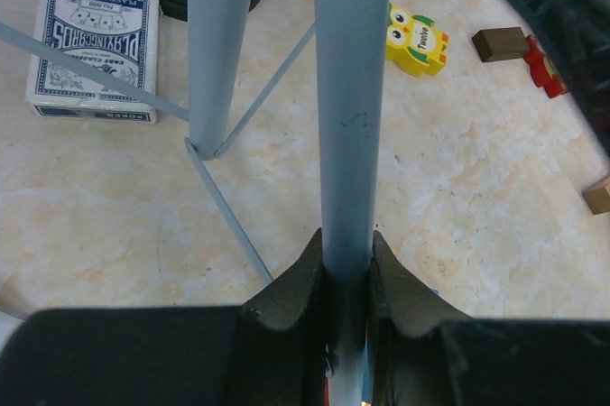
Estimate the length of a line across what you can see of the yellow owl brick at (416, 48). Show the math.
Physical size ≈ 5.7 cm
Edge pixels: (414, 75), (419, 15)
Size in pixels = √((419 - 414)² + (75 - 15)²) = 60 px
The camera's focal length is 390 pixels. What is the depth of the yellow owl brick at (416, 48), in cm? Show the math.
Distance = focal length · physical size / size in pixels = 390 · 5.7 / 60 = 37.0 cm
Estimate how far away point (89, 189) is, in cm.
23.1
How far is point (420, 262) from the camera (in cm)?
29.8
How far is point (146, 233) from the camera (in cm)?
23.5
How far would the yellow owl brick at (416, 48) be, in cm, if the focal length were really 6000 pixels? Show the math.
Distance = focal length · physical size / size in pixels = 6000 · 5.7 / 60 = 570.0 cm
